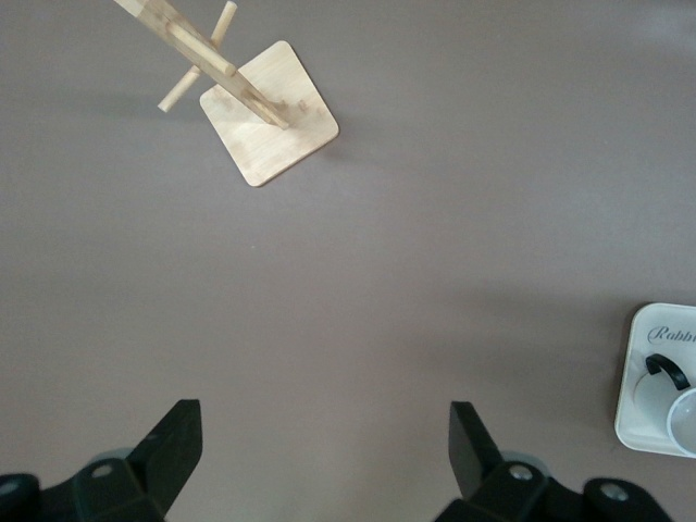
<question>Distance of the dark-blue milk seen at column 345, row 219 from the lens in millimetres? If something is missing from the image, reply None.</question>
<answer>None</answer>
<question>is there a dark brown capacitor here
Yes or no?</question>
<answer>no</answer>
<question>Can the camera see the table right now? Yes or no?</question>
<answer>yes</answer>
